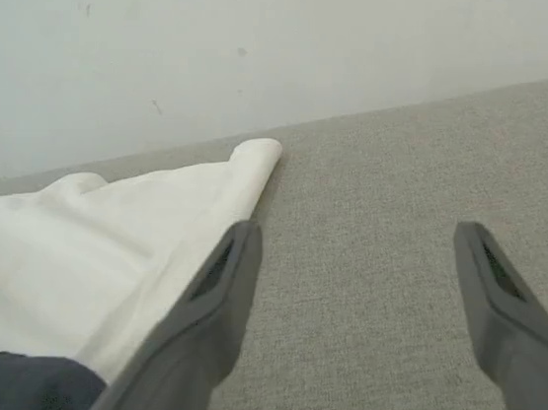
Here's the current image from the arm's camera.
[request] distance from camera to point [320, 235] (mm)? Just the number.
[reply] 299
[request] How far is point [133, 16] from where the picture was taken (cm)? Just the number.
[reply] 57.4
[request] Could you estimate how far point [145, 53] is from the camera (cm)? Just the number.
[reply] 59.9
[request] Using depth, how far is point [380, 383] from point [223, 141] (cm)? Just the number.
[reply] 32.0
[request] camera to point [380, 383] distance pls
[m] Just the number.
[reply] 0.210
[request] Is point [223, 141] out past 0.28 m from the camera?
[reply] yes
